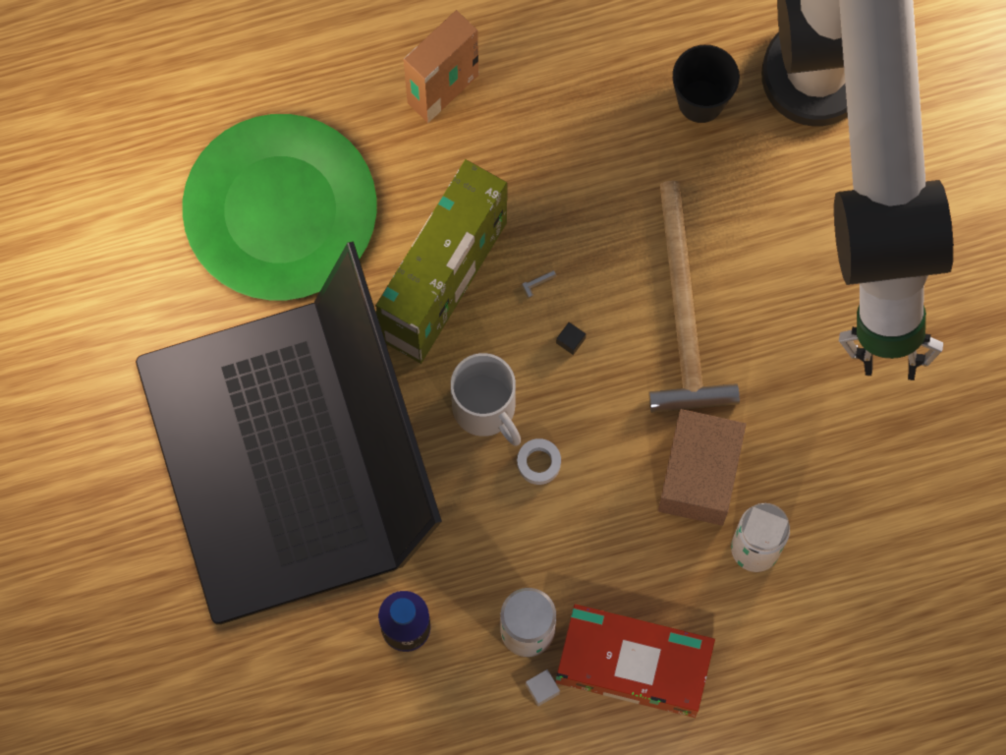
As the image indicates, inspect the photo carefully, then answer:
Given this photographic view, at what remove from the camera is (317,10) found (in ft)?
12.723

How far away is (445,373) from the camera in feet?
12.350

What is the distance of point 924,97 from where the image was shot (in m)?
3.851

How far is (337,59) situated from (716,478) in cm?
74.2

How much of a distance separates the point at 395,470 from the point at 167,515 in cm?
31.6

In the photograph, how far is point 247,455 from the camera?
146.72 inches

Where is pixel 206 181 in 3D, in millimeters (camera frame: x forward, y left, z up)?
(3810, 375, 248)

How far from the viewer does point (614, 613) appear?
11.908 feet

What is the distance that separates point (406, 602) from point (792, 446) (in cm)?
53.6

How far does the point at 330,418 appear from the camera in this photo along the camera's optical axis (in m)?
3.738

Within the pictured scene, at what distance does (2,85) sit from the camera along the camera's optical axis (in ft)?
12.643

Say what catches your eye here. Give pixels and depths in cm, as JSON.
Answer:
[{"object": "box", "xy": [443, 261], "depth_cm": 361.8}, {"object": "hex key", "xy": [536, 282], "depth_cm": 378.4}]

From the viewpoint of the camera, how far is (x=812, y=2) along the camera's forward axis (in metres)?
3.579

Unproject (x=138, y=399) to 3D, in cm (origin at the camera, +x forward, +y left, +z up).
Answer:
(375.6, 45.5, -2.8)

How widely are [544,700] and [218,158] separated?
31.62 inches

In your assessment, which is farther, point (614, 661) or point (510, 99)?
point (510, 99)
